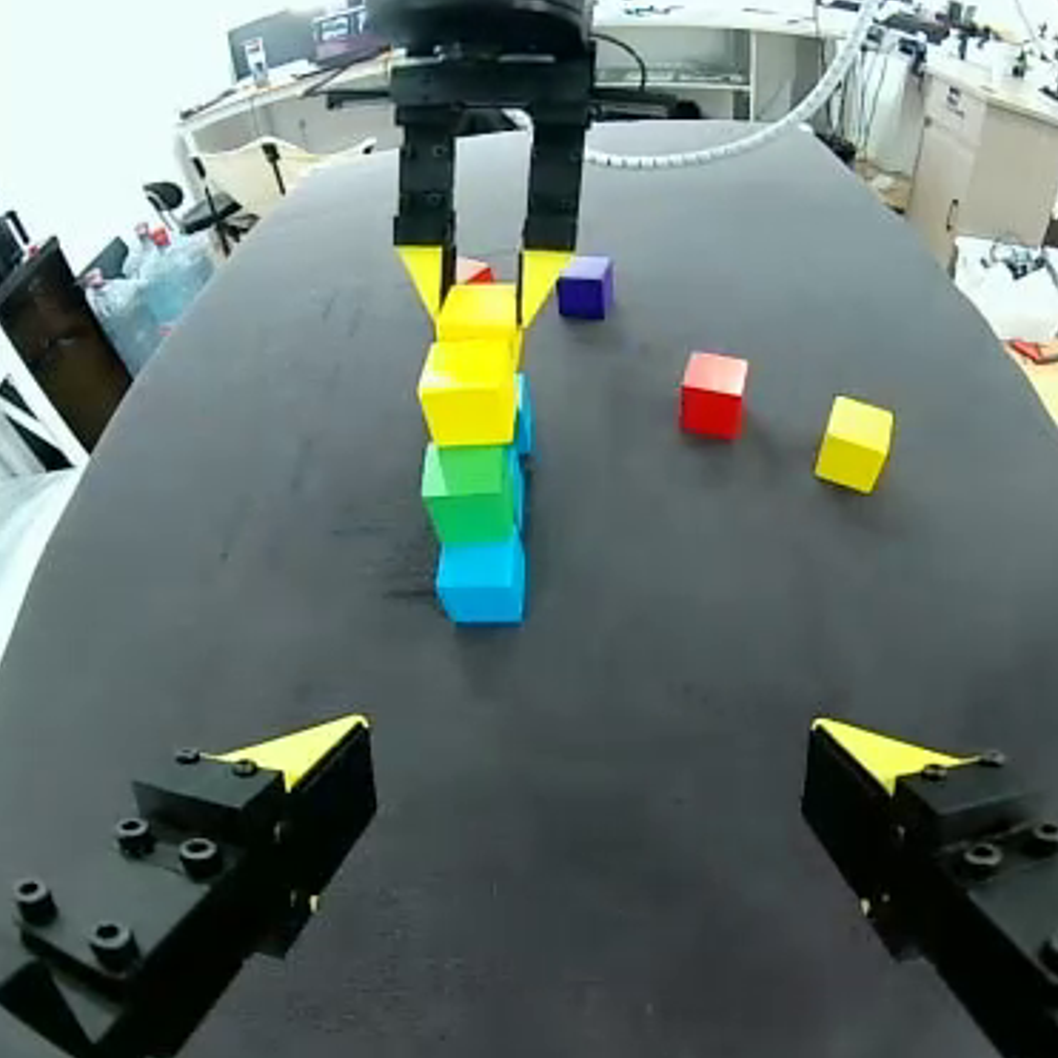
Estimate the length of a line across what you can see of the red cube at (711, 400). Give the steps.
Actual size ~ 4.2 cm
Endpoints: (708, 434), (717, 354)
Apparent size = sqrt((717 - 708)**2 + (434 - 354)**2) = 81 px
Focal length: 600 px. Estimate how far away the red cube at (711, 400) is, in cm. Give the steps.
Depth = focal length * actual size / apparent size = 600 * 4.2 / 81 = 31.1 cm
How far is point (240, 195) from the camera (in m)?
1.60
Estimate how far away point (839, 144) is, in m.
2.04
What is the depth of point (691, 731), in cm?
21.6
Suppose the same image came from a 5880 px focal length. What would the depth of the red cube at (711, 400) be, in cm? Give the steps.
Depth = focal length * actual size / apparent size = 5880 * 4.2 / 81 = 304.9 cm
